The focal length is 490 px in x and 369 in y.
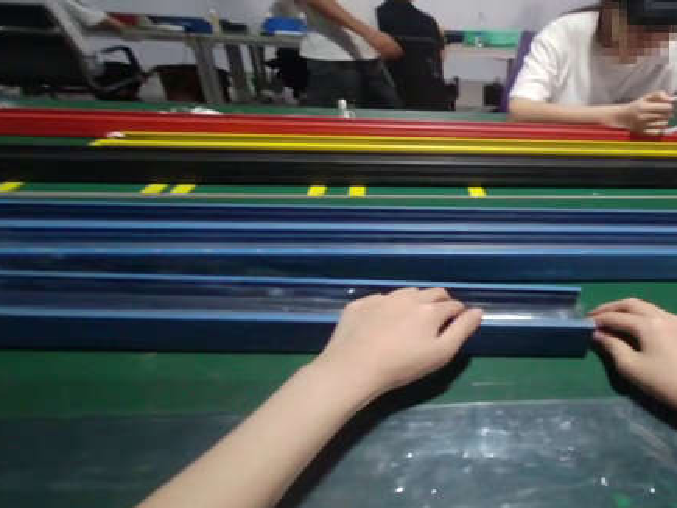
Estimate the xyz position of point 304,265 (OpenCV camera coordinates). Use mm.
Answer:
(-26, 12, 471)

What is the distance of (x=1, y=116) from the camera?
111.2cm

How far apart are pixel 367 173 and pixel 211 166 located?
233mm

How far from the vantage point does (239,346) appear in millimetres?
431

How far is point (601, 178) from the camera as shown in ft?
2.33

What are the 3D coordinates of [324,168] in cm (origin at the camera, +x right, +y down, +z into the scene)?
(-1.7, -17.4, 79.2)

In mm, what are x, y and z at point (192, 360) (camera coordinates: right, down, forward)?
(-100, 104, 427)

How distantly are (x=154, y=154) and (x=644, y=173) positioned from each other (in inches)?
30.34

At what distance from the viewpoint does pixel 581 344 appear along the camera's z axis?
353 mm

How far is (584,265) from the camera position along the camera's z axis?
442 mm

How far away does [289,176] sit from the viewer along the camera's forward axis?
0.79 meters

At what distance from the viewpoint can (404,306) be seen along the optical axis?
1.123 feet

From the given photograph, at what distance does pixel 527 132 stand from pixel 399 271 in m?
0.60

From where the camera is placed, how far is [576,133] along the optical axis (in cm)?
84.3

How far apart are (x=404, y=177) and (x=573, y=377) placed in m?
0.50

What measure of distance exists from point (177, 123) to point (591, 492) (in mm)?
955

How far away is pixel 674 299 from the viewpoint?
0.42 m

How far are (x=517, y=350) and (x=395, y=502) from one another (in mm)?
154
